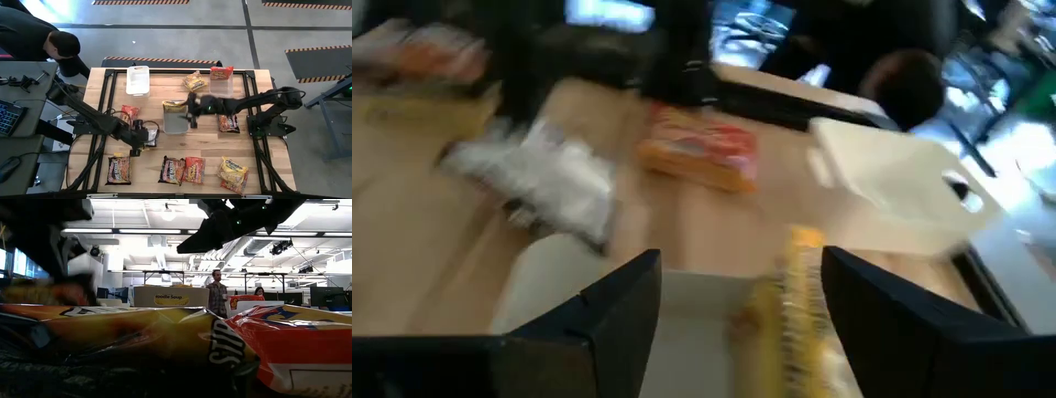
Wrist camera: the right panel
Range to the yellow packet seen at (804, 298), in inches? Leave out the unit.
7.7
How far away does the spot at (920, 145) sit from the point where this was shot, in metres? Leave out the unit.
0.458
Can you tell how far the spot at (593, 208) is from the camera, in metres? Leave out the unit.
0.298
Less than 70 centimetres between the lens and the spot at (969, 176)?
Yes
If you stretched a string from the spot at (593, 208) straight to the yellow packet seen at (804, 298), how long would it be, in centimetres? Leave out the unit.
18.8
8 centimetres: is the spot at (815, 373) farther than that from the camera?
Yes
